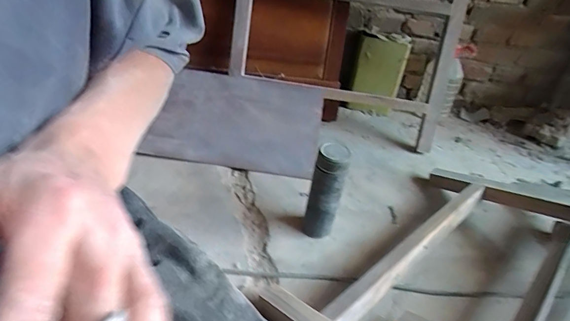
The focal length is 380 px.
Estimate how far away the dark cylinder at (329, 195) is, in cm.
81.5
